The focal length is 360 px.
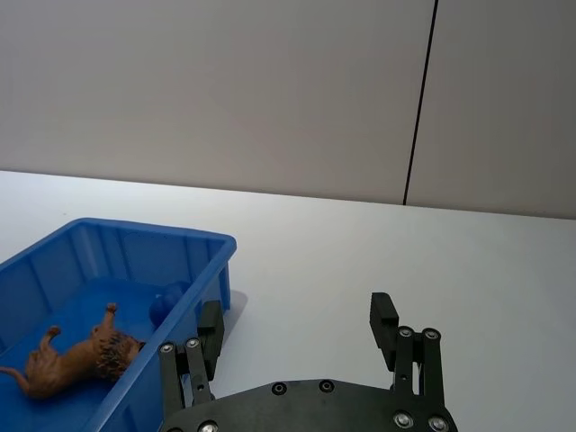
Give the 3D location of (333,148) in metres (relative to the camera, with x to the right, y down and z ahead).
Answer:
(0.073, -0.107, 0.554)

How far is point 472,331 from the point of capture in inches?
13.01

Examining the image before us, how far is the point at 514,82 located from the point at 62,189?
721 millimetres

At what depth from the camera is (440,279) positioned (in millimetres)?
401

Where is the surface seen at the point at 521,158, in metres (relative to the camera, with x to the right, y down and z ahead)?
(0.339, -0.083, 0.507)

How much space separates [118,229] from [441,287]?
0.346 meters

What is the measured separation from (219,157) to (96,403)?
0.417 meters

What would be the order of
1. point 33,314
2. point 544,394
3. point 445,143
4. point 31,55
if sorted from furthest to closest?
point 31,55 → point 445,143 → point 33,314 → point 544,394

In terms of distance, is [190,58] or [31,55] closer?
[190,58]

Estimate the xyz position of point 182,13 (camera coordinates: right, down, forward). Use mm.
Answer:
(-150, -292, 504)

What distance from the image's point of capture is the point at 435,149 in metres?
0.525

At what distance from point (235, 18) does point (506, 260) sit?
48.2cm

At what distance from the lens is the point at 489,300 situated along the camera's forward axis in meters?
0.370

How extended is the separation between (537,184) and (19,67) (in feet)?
2.774

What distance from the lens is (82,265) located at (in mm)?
369

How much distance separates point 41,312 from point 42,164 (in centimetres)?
46.0

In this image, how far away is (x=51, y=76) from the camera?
583 mm

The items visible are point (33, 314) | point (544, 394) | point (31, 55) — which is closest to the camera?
point (544, 394)

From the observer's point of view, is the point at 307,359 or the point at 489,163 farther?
the point at 489,163

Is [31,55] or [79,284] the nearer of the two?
[79,284]

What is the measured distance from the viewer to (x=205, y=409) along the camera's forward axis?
0.351 ft

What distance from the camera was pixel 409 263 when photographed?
1.409 feet

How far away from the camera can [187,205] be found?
0.564 metres
